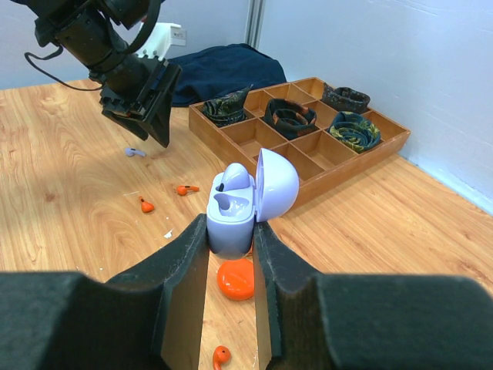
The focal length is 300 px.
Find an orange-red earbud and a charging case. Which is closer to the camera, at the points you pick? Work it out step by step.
Orange-red earbud: at (221, 356), depth ≈ 28.1 cm
Charging case: at (233, 210), depth ≈ 13.0 cm
Compare the depths: 13.0 < 28.1
Closer: charging case
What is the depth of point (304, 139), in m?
0.52
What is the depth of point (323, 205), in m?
0.47
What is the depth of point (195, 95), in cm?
62.4
